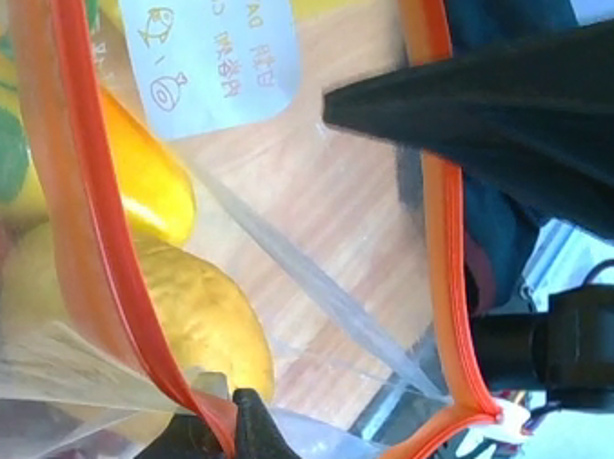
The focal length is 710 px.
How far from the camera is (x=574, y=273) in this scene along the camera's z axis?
2.443ft

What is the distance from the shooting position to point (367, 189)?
546 millimetres

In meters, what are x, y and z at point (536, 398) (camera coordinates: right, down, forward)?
(0.203, 0.151, 0.640)

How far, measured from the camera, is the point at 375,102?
16.0cm

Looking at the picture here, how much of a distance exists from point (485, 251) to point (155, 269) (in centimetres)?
40.7

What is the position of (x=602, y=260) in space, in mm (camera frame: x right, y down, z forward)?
(315, 35, 797)

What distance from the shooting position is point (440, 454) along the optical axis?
54.7cm

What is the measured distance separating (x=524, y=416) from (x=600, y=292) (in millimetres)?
171

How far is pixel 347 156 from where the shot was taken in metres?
0.539

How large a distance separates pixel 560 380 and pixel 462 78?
413mm

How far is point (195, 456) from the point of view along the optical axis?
95 mm

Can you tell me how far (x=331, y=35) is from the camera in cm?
53.0

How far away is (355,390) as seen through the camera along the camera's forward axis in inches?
19.70

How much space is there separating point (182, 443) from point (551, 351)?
18.24 inches

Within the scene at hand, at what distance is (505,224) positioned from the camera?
0.570 metres

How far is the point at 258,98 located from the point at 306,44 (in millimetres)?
317

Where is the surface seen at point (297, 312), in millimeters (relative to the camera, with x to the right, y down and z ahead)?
(-7, 56, 470)
